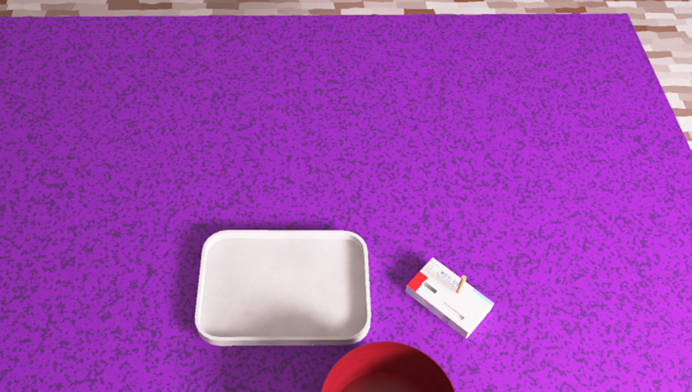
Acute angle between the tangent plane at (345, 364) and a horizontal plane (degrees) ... 85
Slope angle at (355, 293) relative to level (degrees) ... 0
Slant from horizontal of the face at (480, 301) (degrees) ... 0
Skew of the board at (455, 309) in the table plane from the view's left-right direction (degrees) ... 41
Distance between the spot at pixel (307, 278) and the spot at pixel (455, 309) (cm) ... 18.5
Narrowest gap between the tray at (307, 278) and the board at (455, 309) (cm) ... 4.6
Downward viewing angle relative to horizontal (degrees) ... 55
